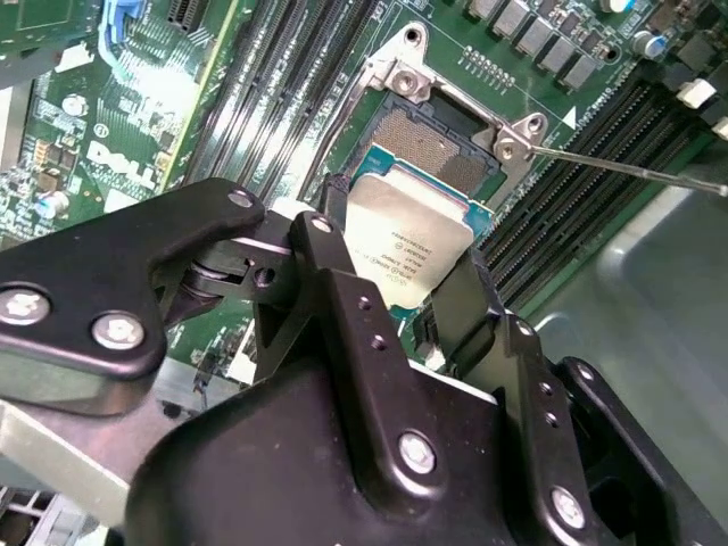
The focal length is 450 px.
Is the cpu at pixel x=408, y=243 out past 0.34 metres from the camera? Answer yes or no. No
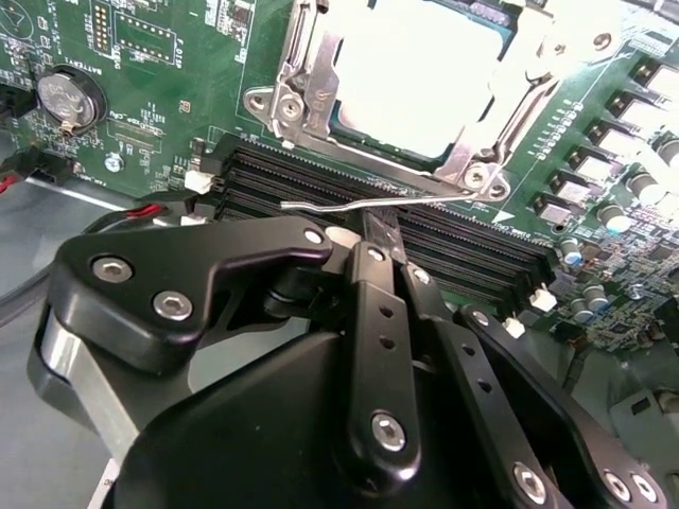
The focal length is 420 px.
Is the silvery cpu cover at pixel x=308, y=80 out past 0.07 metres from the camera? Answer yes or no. Yes
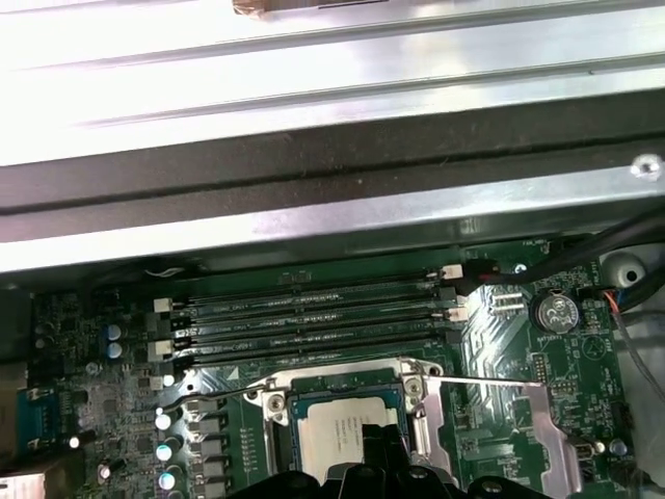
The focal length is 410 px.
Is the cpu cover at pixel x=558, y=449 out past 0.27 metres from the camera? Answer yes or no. No
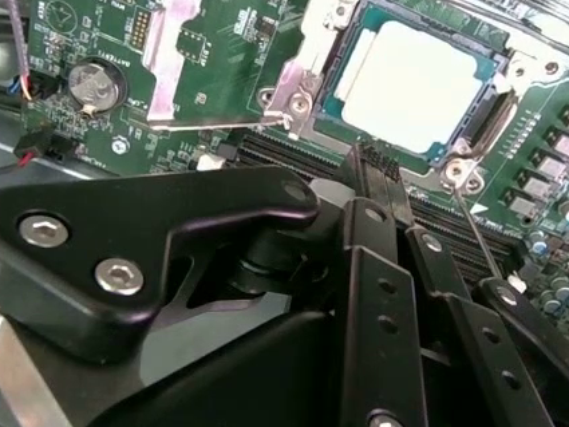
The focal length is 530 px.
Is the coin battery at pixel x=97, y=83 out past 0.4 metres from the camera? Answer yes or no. No
